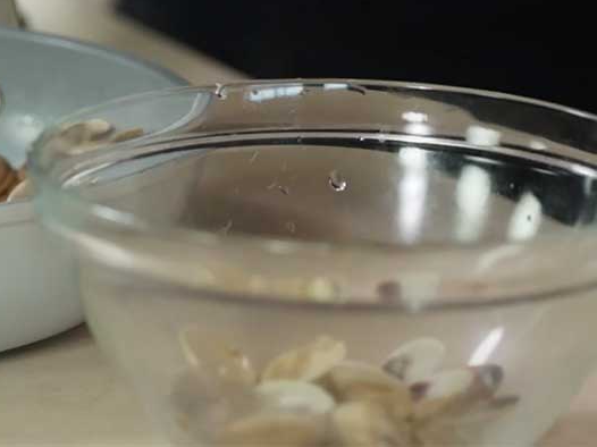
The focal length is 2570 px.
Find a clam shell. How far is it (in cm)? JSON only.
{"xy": [455, 390], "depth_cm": 73.1}
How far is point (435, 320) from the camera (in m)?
0.71
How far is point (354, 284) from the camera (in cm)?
70.3
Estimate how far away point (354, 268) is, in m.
0.70
